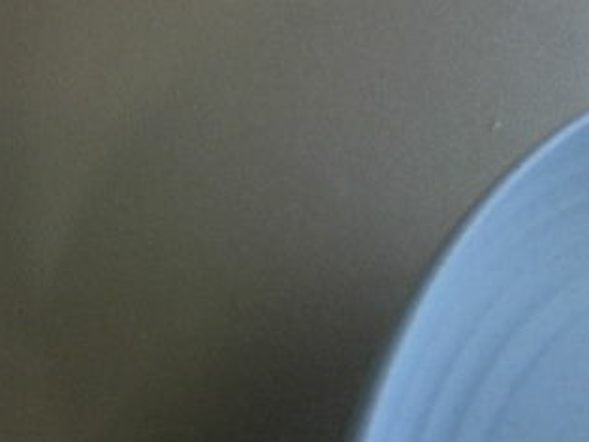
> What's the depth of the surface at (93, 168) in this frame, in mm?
200mm
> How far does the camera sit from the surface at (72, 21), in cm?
19.9cm
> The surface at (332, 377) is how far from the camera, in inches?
8.7in
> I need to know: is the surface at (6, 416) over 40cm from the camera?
no
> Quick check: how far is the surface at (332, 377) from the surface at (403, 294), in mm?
29mm
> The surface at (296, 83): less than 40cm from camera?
yes
